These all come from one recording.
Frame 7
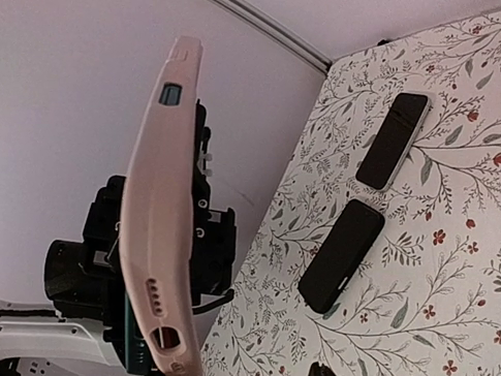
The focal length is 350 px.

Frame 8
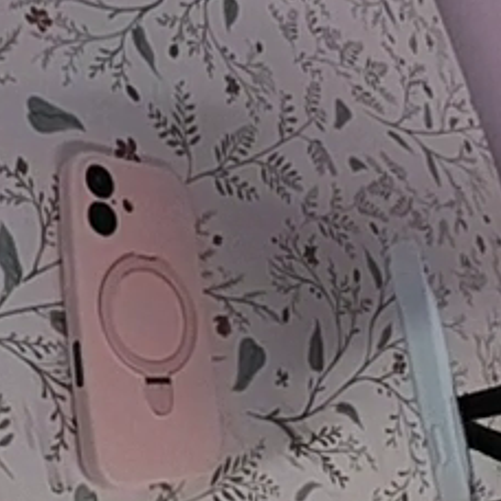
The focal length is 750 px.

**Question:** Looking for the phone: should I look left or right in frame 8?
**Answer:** left

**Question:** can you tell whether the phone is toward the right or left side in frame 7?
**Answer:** right

